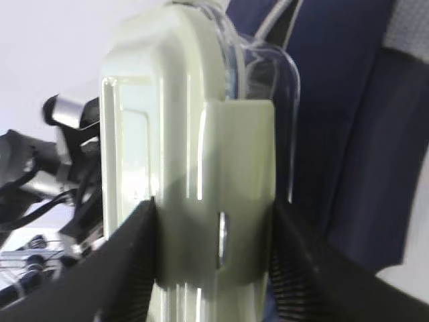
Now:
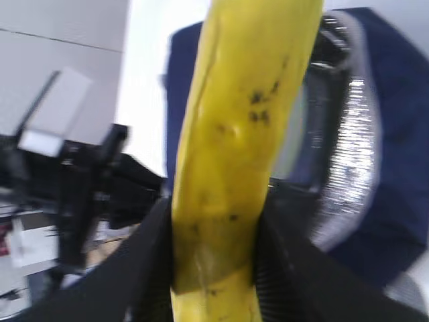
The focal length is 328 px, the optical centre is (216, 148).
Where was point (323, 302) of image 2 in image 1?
on the gripper
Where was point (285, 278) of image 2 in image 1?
on the gripper
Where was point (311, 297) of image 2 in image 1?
on the gripper
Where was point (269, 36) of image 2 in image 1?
out of view
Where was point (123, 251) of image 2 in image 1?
on the gripper
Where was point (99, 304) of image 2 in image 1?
on the gripper
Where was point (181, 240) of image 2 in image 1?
moved
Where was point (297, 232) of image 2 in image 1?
on the gripper
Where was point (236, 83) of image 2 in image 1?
out of view
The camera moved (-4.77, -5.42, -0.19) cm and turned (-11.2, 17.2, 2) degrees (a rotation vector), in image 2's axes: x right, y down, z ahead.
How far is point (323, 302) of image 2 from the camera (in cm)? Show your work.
Match in image 1: it moves with the camera, so can't triangulate
Estimated depth: about 6.1 cm
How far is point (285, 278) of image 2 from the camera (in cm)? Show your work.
Match in image 1: it moves with the camera, so can't triangulate
Estimated depth: about 7.2 cm
